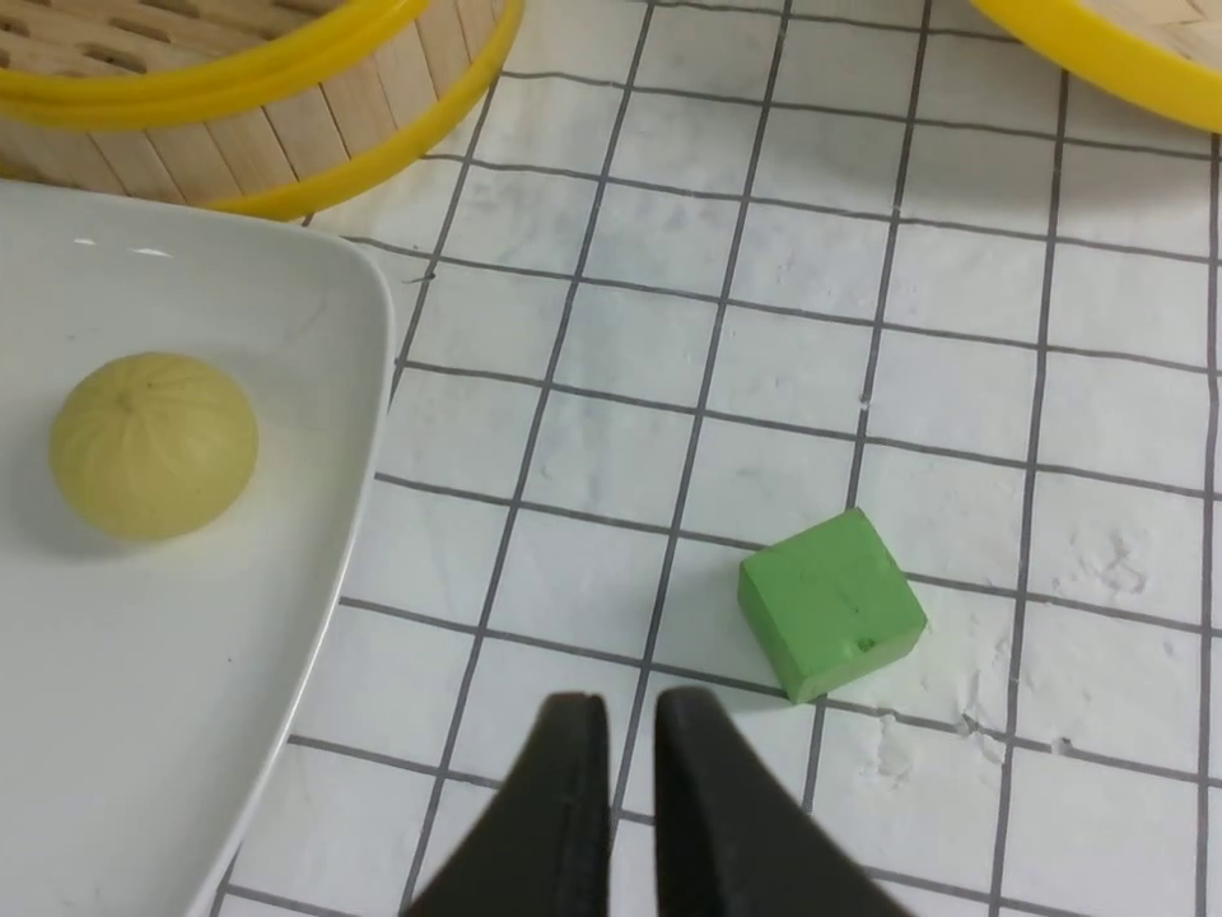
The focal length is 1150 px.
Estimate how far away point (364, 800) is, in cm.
31.0
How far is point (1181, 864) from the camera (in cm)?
28.6
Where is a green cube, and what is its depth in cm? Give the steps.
Pixel: (826, 596)
Endpoints: (759, 640), (899, 570)
Span in pixels = sqrt((899 - 759)^2 + (640 - 570)^2) = 157 px
True span: about 4.0 cm
Distance = focal length * true span / span in pixels = 1150 * 4.0 / 157 = 29.3 cm
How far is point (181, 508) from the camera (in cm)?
31.7
